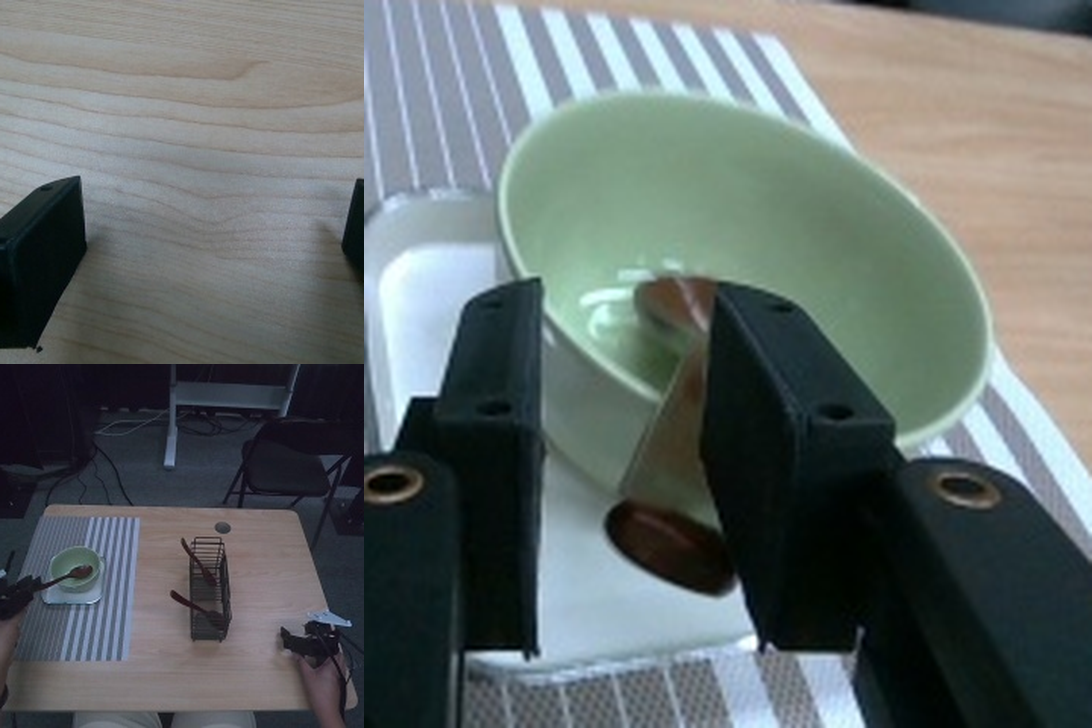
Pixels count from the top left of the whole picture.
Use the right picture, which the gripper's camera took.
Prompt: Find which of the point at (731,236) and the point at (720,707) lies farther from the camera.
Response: the point at (731,236)

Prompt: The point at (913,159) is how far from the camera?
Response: 40.6 cm

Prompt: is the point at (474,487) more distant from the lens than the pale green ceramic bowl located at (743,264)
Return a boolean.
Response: false

